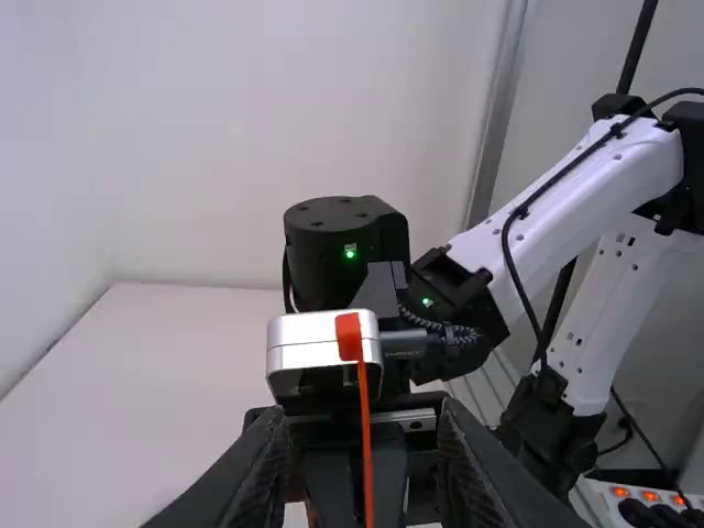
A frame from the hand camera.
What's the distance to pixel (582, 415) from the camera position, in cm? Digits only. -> 41.8
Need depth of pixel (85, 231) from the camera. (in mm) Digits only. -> 847
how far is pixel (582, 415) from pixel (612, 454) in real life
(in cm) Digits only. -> 109.6
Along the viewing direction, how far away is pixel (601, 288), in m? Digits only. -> 0.394
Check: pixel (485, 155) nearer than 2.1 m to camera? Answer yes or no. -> Yes
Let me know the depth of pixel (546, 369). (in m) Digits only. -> 0.435
